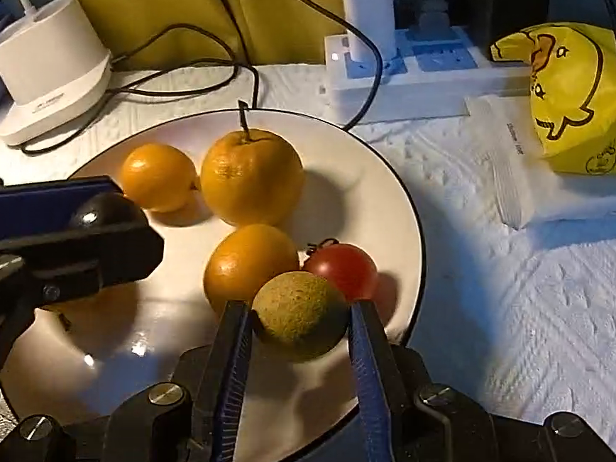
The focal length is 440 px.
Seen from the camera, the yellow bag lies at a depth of fifteen centimetres.
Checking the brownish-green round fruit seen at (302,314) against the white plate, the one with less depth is the brownish-green round fruit.
